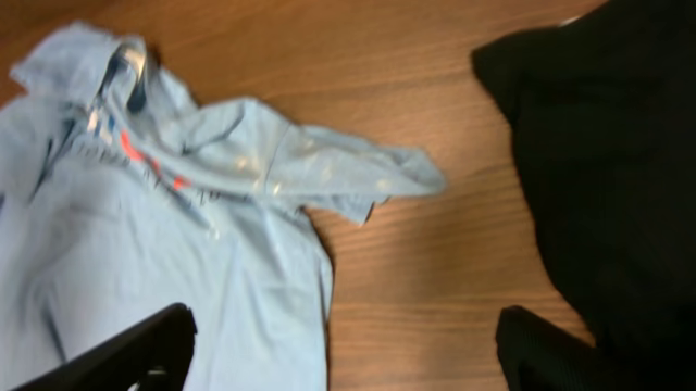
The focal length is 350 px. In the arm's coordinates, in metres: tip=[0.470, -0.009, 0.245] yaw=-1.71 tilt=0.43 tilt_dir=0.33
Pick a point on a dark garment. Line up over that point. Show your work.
Dark garment: pixel (588, 80)
Spot straight below the gripper: (399, 219)
Gap right in the picture ≈ 0.151 m
Gap up in the picture ≈ 0.119 m
Picture right, in the arm's axes = (cos(yaw), sin(yaw)) = (cos(-1.71), sin(-1.71)) = (-0.139, -0.990)
Picture up, in the arm's axes = (-sin(yaw), cos(yaw)) = (0.990, -0.139)
Move = gap right × picture right + gap up × picture up = 0.151 × (-0.139, -0.990) + 0.119 × (0.990, -0.139) = (0.097, -0.166) m
Target = tip + move = (0.470, -0.009) + (0.097, -0.166) = (0.567, -0.175) m
Length of the move = √(0.097² + (-0.166)²) = 0.192 m
Lined up before moving (within 0.02 m)? 0.192 ≥ 0.02, so no
